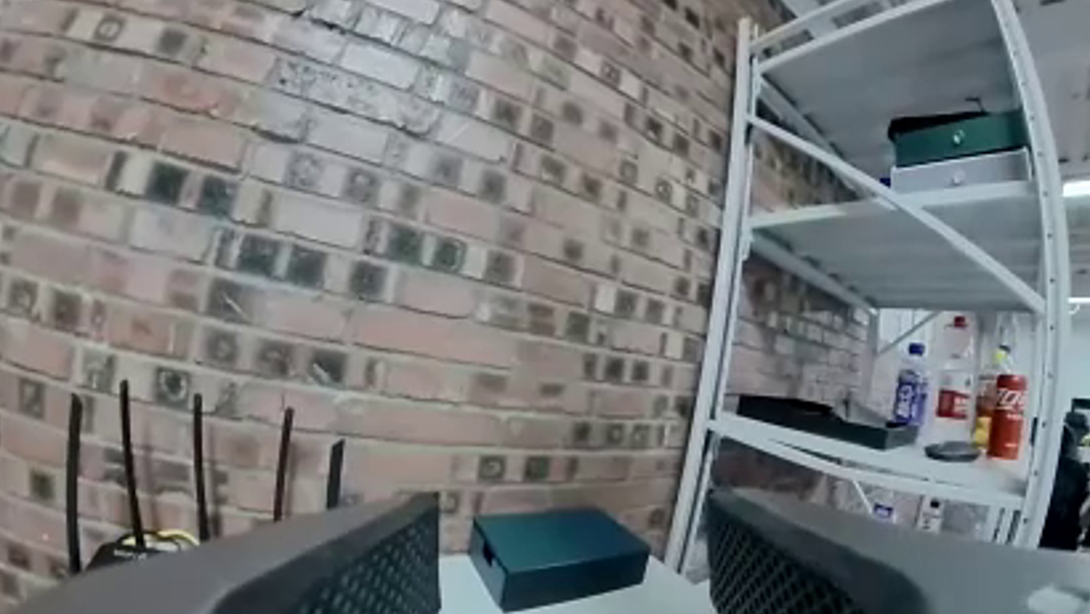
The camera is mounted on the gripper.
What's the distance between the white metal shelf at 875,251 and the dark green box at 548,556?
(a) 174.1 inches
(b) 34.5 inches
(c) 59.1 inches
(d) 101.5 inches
b
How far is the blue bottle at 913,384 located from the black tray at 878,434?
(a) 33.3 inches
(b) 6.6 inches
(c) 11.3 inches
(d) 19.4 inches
c
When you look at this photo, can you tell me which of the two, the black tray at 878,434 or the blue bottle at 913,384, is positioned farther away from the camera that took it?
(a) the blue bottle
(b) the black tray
a
